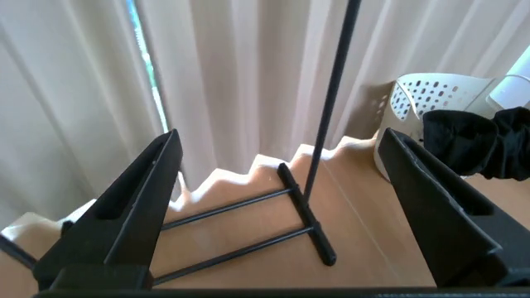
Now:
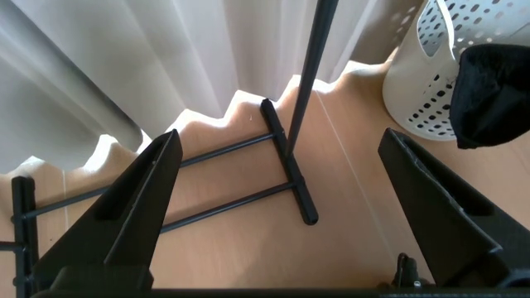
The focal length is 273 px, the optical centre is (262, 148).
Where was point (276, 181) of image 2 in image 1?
[294, 227]
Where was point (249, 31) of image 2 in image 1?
[275, 105]
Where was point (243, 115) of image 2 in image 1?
[263, 176]
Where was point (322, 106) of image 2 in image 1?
[326, 168]
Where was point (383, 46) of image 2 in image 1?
[369, 125]
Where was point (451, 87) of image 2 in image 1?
[423, 140]
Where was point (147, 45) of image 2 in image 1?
[206, 109]
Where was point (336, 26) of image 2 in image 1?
[334, 106]
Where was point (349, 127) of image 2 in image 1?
[350, 185]
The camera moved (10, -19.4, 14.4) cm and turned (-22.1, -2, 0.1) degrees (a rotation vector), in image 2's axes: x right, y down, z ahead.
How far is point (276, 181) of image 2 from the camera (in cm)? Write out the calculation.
Same point in image 1: (294, 227)
Lens distortion: small
Without the rotation = (294, 227) rotated by (22.1, 2, -0.1) degrees = (303, 120)
Shift in y = 120 - 181 = -61 px
Pixels from centre = 120 - 148 = -28 px
Depth = (focal length × move down - pixels from centre × move ahead) / shift = (273 × (-19.4) - (-28) × 14.4) / (-61) = (-5296.2 - (-403.2)) / (-61) = -4893 / (-61) = 80.2 cm
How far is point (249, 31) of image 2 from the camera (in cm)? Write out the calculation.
Same point in image 1: (275, 105)
Lens distortion: small
Without the rotation = (275, 105) rotated by (22.1, 2, -0.1) degrees = (287, -17)
Shift in y = -17 - 31 = -48 px
Pixels from centre = -17 - 148 = -165 px
Depth = (focal length × move down - pixels from centre × move ahead) / shift = (273 × (-19.4) - (-165) × 14.4) / (-48) = (-5296.2 - (-2376)) / (-48) = -2920.2 / (-48) = 60.8 cm
